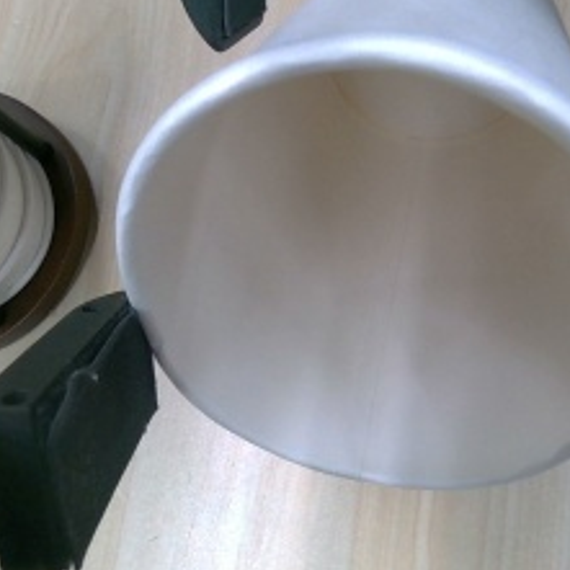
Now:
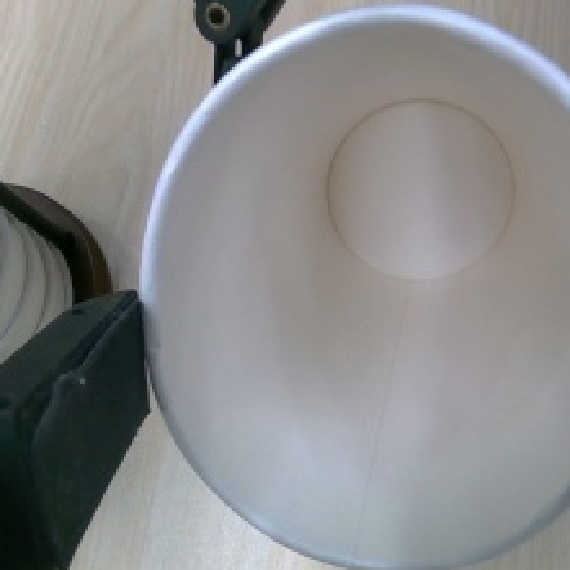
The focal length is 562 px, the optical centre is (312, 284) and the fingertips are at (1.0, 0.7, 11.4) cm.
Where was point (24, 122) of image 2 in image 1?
out of view
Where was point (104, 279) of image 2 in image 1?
[87, 194]
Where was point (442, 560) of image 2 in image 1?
[434, 483]
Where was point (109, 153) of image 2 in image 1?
[88, 57]
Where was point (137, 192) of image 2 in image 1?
[120, 101]
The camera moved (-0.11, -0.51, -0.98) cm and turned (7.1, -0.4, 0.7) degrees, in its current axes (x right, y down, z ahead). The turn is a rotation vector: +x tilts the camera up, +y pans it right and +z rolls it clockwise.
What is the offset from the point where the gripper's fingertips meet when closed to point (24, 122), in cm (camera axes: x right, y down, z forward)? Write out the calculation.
Same point in image 1: out of view, so can't triangulate
Depth ≈ 26.5 cm
Right of the camera = (x - centre x) × depth / focal length = (24 - 312) × 26.5 / 562 = -13.6 cm
Down from the camera = (y - centre y) × depth / focal length = (122 - 284) × 26.5 / 562 = -7.6 cm
Offset = (right, down, depth) - fingertips = (-13.6, -7.6, 26.5) - (1.0, 0.7, 11.4) = (-14.6, -8.3, 15.1) cm
Would closing now pinch that exact spot? no
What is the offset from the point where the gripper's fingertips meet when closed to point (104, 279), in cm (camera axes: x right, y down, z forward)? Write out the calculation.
Same point in image 1: (87, 194)
Lens distortion: small, but there's too little parallax to triangulate reliably
Depth ≈ 23.3 cm
Right of the camera = (x - centre x) × depth / focal length = (104 - 312) × 23.3 / 562 = -8.6 cm
Down from the camera = (y - centre y) × depth / focal length = (279 - 284) × 23.3 / 562 = -0.2 cm
Offset = (right, down, depth) - fingertips = (-8.6, -0.2, 23.3) - (1.0, 0.7, 11.4) = (-9.6, -0.9, 11.9) cm
Would closing now pinch that exact spot? no
